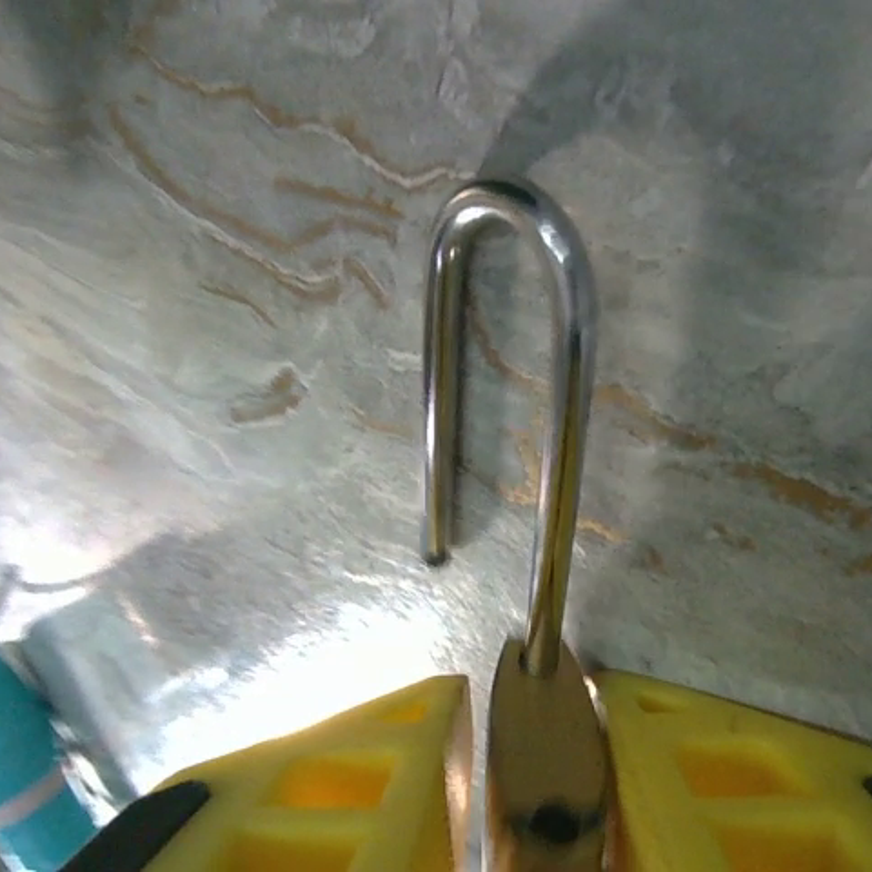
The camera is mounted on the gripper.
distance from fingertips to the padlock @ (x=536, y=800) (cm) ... 2.2
